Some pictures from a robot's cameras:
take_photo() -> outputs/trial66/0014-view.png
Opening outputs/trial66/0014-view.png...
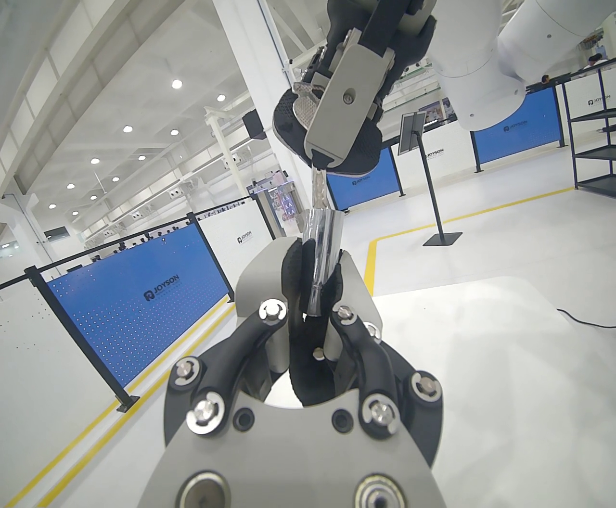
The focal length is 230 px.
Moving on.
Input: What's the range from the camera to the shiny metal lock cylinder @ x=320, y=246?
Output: 108 mm
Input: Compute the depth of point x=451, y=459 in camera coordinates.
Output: 260 mm
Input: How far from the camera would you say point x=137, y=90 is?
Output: 3998 mm
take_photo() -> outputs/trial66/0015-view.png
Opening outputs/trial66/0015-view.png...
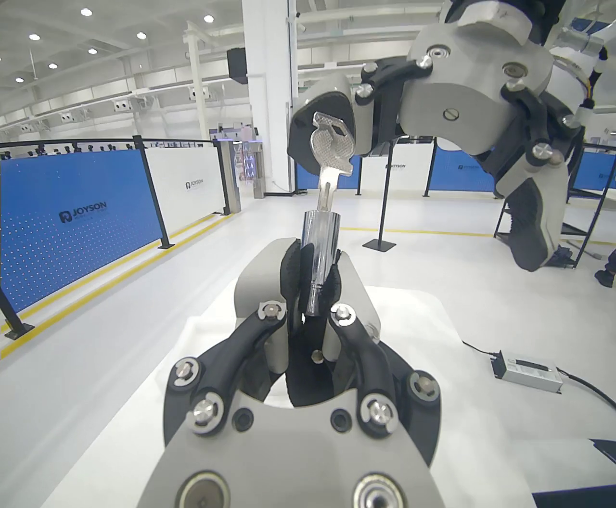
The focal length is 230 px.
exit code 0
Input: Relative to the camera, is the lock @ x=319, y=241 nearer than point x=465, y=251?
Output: yep
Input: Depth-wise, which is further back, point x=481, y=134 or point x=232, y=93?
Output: point x=232, y=93
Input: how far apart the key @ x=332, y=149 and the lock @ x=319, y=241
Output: 51 mm
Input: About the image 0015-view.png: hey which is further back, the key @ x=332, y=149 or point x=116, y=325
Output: point x=116, y=325
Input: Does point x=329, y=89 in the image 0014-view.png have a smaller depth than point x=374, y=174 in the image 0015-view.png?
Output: yep
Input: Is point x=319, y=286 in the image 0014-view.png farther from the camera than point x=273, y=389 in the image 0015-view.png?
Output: nope
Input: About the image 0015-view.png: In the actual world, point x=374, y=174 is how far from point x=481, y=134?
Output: 5324 mm
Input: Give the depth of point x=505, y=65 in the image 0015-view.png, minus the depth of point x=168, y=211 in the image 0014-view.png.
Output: -5748 mm
